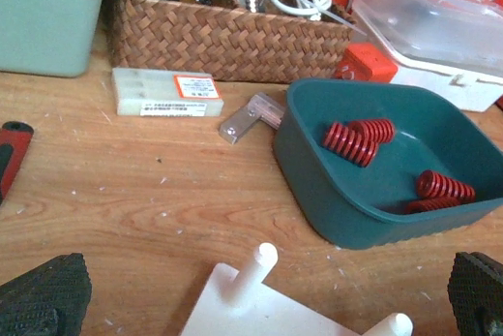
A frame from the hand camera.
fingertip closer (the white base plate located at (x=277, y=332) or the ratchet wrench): the white base plate
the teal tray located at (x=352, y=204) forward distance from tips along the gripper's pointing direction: 0.154 metres
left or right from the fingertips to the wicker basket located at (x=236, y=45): left
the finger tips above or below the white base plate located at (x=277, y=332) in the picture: above
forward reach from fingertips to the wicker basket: 0.312 metres
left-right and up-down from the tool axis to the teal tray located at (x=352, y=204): right 0.060 metres, then down 0.088 metres
